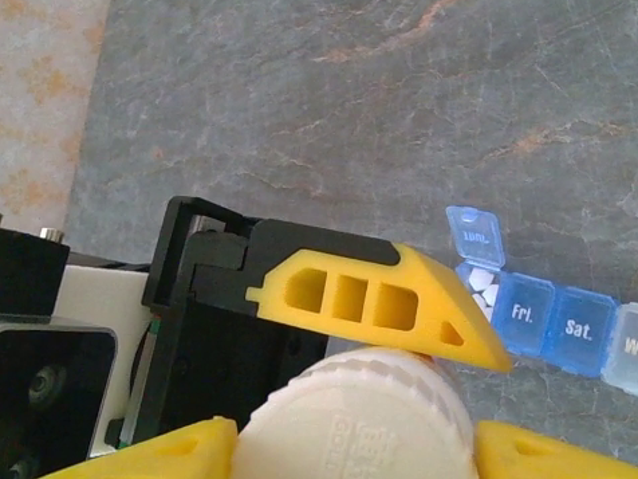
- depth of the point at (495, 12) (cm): 30.8
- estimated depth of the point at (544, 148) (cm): 28.3
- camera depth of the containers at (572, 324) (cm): 24.6
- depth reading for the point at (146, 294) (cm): 15.5
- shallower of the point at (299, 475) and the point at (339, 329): point at (299, 475)
